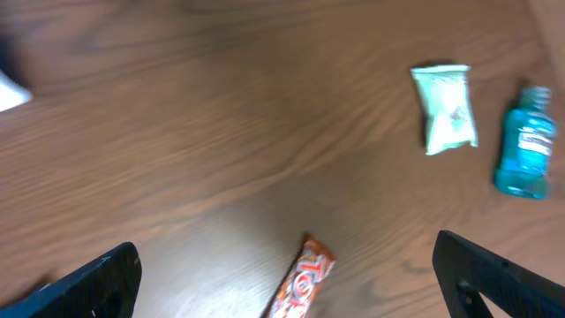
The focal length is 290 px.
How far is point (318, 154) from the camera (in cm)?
39.4
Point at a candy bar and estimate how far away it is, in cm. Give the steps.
Pixel: (300, 278)
Edge pixels: (285, 276), (315, 292)
Size in pixels = sqrt((315 - 285)^2 + (292 - 276)^2) = 34 px
Real size ≈ 4.4 cm
Depth = focal length * real size / size in pixels = 290 * 4.4 / 34 = 37.5 cm
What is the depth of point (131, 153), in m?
0.344
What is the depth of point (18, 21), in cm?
32.5
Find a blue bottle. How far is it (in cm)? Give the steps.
Pixel: (523, 155)
Edge pixels: (518, 196), (535, 86)
Size in pixels = sqrt((535 - 518)^2 + (196 - 86)^2) = 111 px
Real size ≈ 18.0 cm
Depth = focal length * real size / size in pixels = 290 * 18.0 / 111 = 47.0 cm
